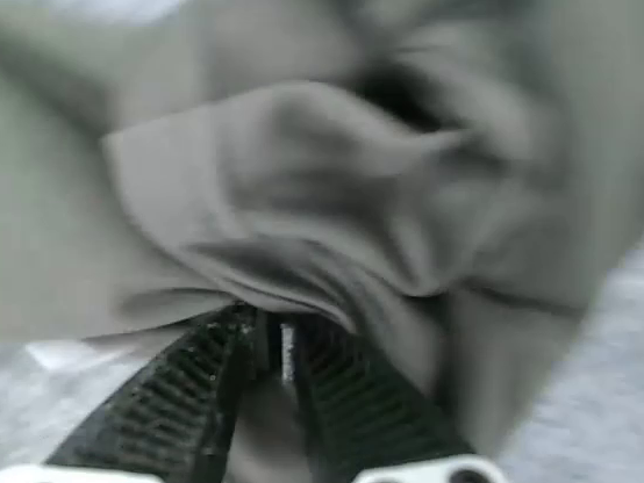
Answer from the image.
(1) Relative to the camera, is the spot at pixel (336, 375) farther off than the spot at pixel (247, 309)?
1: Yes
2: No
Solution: 2: No
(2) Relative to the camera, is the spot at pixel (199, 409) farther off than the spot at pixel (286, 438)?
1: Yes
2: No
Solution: 2: No
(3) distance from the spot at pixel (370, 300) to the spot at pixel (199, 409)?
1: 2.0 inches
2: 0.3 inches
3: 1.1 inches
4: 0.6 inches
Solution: 1: 2.0 inches
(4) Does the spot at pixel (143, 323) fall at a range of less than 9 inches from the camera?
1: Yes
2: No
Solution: 1: Yes
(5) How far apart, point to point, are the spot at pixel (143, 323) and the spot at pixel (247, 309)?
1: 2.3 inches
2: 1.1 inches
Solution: 2: 1.1 inches
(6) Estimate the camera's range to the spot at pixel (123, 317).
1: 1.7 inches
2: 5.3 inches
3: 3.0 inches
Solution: 2: 5.3 inches
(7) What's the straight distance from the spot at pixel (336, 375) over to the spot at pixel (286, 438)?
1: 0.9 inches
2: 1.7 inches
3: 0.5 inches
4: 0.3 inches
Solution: 2: 1.7 inches
